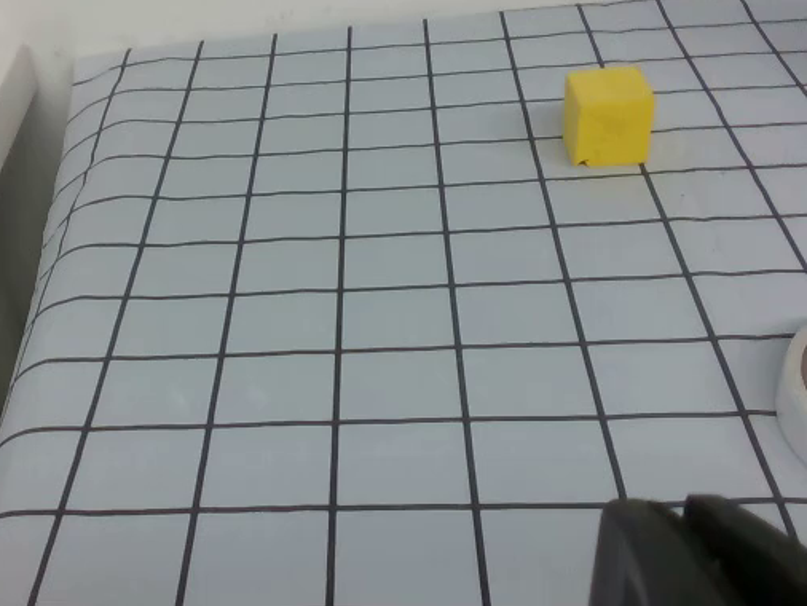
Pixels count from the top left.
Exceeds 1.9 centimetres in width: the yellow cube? Yes
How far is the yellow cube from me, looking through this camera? 46.4 centimetres from the camera.
